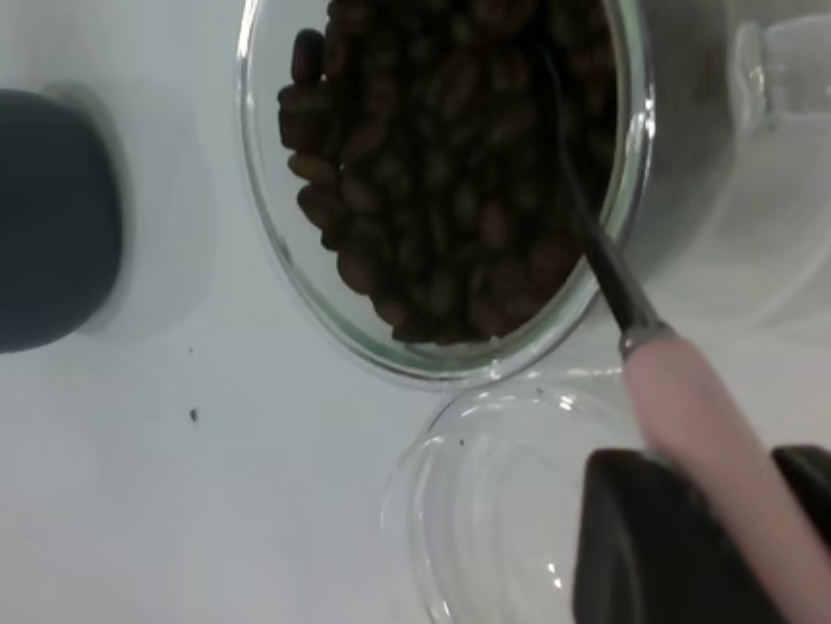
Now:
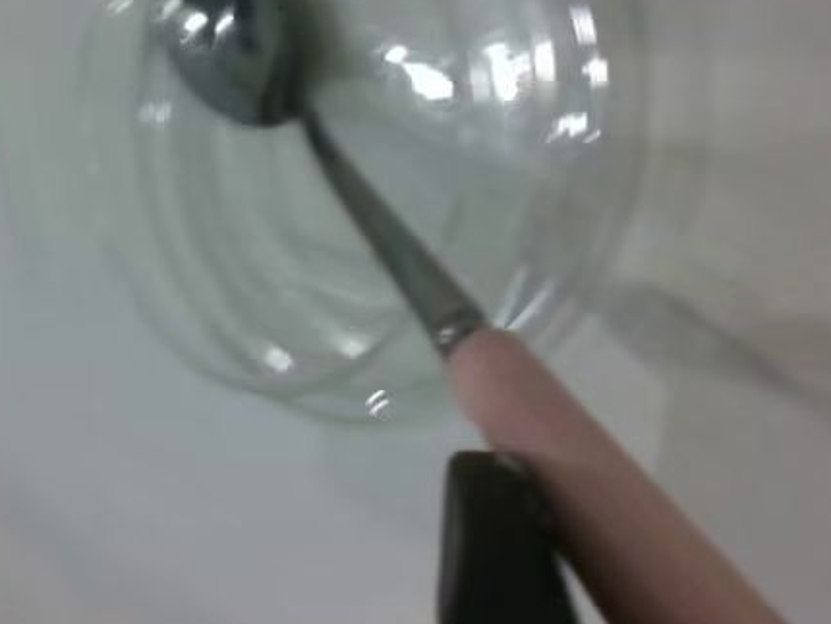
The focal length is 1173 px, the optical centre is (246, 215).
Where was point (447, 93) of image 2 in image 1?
hidden
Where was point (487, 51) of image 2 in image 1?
hidden
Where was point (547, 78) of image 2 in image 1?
hidden
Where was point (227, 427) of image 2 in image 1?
out of view
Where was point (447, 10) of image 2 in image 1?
hidden
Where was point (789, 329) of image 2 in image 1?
out of view
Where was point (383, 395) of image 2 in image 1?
out of view
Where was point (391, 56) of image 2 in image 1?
hidden
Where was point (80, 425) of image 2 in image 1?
out of view
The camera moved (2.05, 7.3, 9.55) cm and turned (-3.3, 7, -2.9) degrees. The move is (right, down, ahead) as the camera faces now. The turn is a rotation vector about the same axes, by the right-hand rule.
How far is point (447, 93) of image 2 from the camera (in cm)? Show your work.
Same point in image 1: hidden, so can't triangulate
Depth by eye ~ 17.3 cm
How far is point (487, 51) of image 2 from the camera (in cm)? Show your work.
Same point in image 1: hidden, so can't triangulate
Depth by eye ~ 16.8 cm
